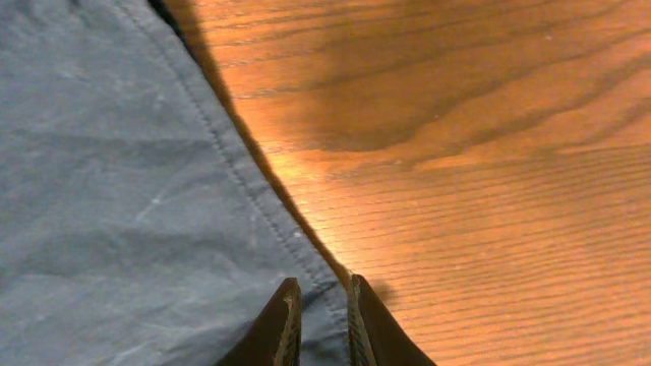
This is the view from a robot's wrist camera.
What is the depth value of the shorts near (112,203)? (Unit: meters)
around 0.173 meters
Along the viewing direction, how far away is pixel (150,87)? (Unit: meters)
around 0.168 meters
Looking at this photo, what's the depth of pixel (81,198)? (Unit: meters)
around 0.173 meters
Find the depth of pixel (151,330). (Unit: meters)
around 0.180 meters
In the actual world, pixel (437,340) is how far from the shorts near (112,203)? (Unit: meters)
around 0.192 meters
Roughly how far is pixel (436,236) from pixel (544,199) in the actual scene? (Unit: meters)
around 0.062 meters
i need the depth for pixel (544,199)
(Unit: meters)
around 0.177 meters
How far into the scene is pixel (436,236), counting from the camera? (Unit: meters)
around 0.178 meters
